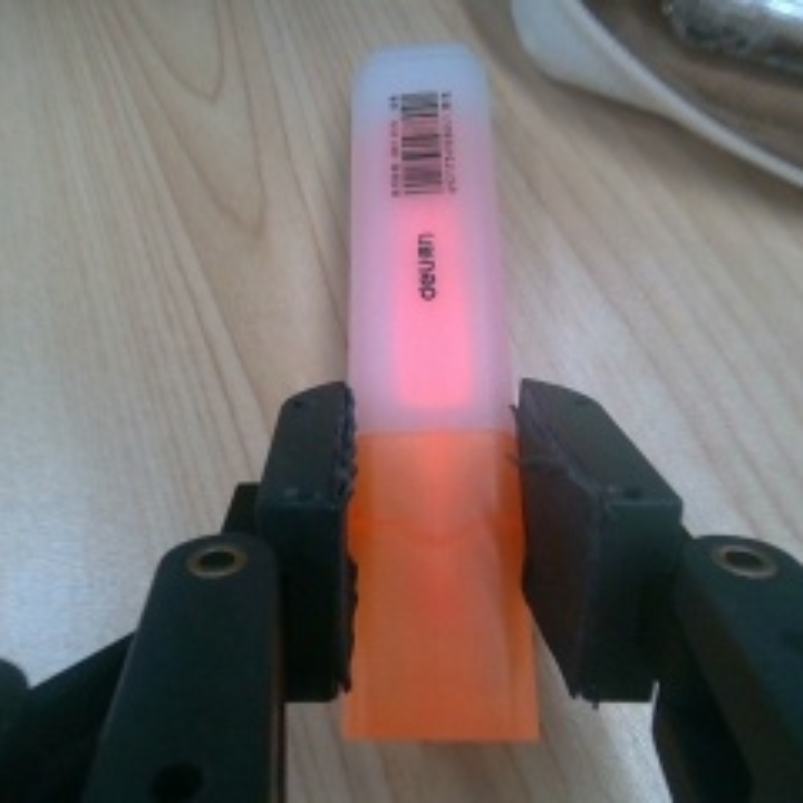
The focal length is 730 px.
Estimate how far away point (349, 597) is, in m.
0.074
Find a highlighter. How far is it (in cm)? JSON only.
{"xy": [443, 657], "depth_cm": 7.6}
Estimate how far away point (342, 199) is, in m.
0.148
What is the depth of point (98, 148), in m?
0.160
